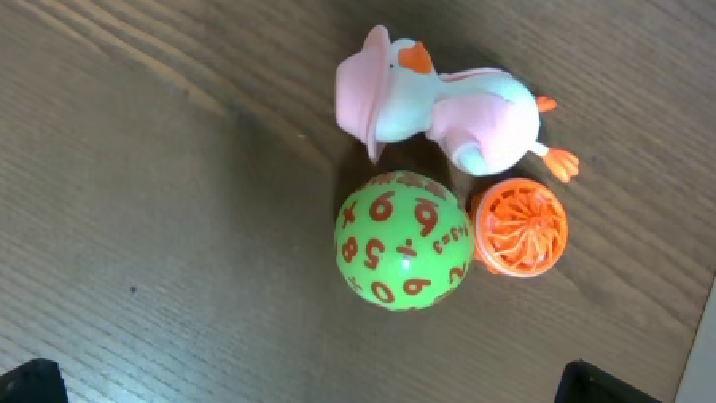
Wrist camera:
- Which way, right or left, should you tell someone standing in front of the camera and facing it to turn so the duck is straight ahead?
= left
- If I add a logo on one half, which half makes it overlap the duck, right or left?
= right
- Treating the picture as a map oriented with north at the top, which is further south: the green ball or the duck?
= the green ball
